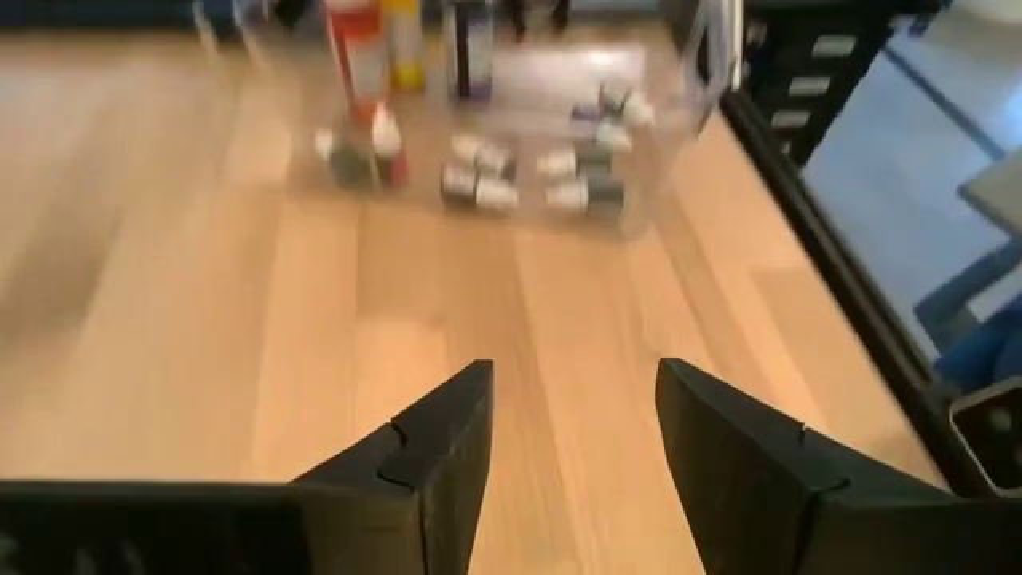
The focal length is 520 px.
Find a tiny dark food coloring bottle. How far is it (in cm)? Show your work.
Pixel: (470, 189)
Opposite edges: (442, 184), (516, 193)
Span in the image = √((516 − 442)² + (193 − 184)²) = 75 px
Real span ≈ 4.8 cm
Depth = focal length × real span / span in the image = 520 × 4.8 / 75 = 33.3 cm
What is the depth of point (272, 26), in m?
0.416
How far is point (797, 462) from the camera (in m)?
0.063
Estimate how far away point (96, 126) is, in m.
0.358
